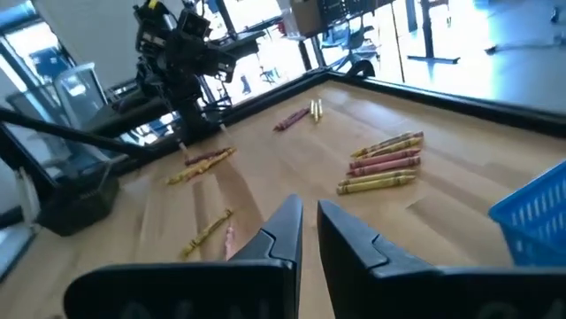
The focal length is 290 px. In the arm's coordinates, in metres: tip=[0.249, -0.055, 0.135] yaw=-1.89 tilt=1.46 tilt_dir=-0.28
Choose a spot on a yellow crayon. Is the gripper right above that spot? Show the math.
Yellow crayon: at (400, 181)
Going straight down, the gripper lands: below the image
Offset right in the image: about 0.078 m
Offset up in the image: about 0.194 m
Image right, in the arm's axes = (cos(yaw), sin(yaw)) = (cos(-1.89), sin(-1.89)) = (-0.314, -0.949)
Image up, in the arm's axes = (-sin(yaw), cos(yaw)) = (0.949, -0.314)
Move = offset right * image right + offset up * image up = 0.078 * (-0.314, -0.949) + 0.194 * (0.949, -0.314) = (0.160, -0.135) m
New position = tip + move = (0.249, -0.055) + (0.160, -0.135) = (0.409, -0.190) m
Length of the move = sqrt(0.160^2 + (-0.135)^2) = 0.209 m
Lined up (within 0.02 m)? 0.209 >= 0.02, so no
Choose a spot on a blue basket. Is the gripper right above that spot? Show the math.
Blue basket: at (529, 213)
Going straight down, the gripper lands: below the image
Offset right in the image: about 0.134 m
Offset up in the image: about 0.075 m
Image right, in the arm's axes = (cos(yaw), sin(yaw)) = (cos(-1.89), sin(-1.89)) = (-0.314, -0.949)
Image up, in the arm's axes = (-sin(yaw), cos(yaw)) = (0.949, -0.314)
Move = offset right * image right + offset up * image up = 0.134 * (-0.314, -0.949) + 0.075 * (0.949, -0.314) = (0.029, -0.151) m
New position = tip + move = (0.249, -0.055) + (0.029, -0.151) = (0.278, -0.206) m
Length of the move = sqrt(0.029^2 + (-0.151)^2) = 0.154 m
Lined up (within 0.02 m)? 0.154 >= 0.02, so no
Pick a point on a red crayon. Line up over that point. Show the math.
Red crayon: at (411, 160)
Going straight down, the gripper lands: below the image
Offset right in the image: about 0.103 m
Offset up in the image: about 0.225 m
Image right, in the arm's axes = (cos(yaw), sin(yaw)) = (cos(-1.89), sin(-1.89)) = (-0.314, -0.949)
Image up, in the arm's axes = (-sin(yaw), cos(yaw)) = (0.949, -0.314)
Move = offset right * image right + offset up * image up = 0.103 * (-0.314, -0.949) + 0.225 * (0.949, -0.314) = (0.181, -0.168) m
New position = tip + move = (0.249, -0.055) + (0.181, -0.168) = (0.430, -0.223) m
Length of the move = sqrt(0.181^2 + (-0.168)^2) = 0.247 m
Already lined up (within 0.02 m)? 0.247 >= 0.02, so no
